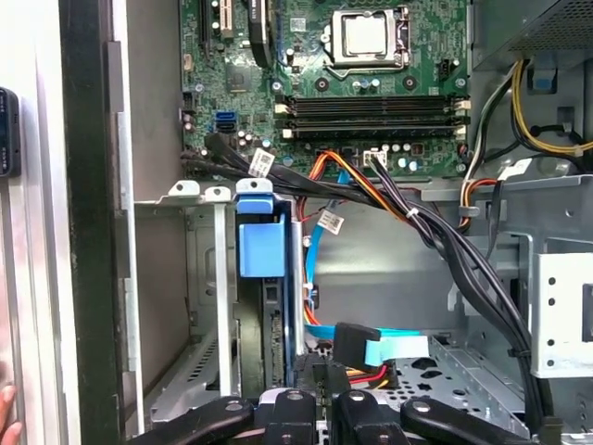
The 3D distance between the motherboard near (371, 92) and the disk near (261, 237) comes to 19.6 centimeters.
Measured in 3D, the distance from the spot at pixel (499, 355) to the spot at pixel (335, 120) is 22.3 centimeters.
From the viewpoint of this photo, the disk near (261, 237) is 17.7 centimeters away.
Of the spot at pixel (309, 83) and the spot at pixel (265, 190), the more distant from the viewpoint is the spot at pixel (309, 83).
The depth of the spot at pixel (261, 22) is 24.1 centimeters.
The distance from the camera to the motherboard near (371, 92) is 31.0 centimeters.
